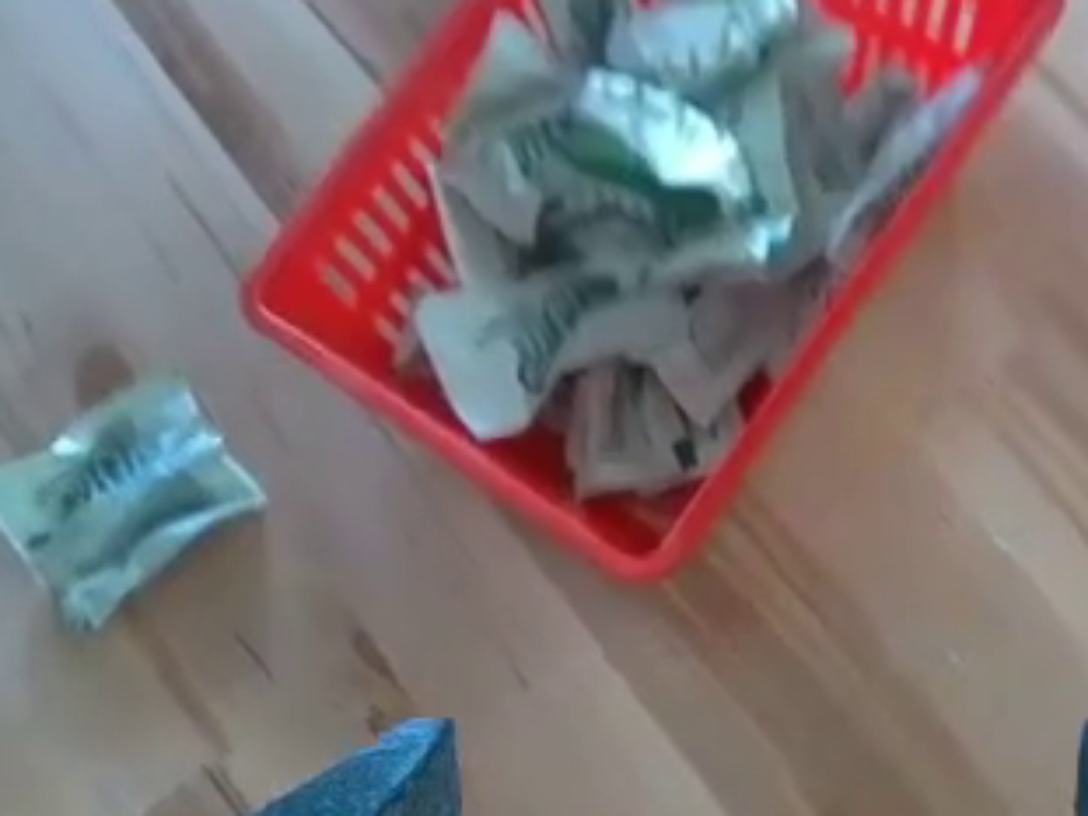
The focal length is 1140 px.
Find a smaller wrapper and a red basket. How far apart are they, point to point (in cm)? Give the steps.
Smaller wrapper: pixel (103, 506), depth ≈ 29.6 cm
Red basket: pixel (949, 5), depth ≈ 25.0 cm
Offset in the image plane ≈ 23.6 cm
Depth offset = 29.6 − 25.0 = 4.6 cm
Straight-line distance = √(offset in the image plane² + depth offset²) = √(23.6² + 4.6²) = 24.0 cm
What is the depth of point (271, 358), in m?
0.31
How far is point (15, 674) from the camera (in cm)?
29.8
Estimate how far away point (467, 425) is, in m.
0.25
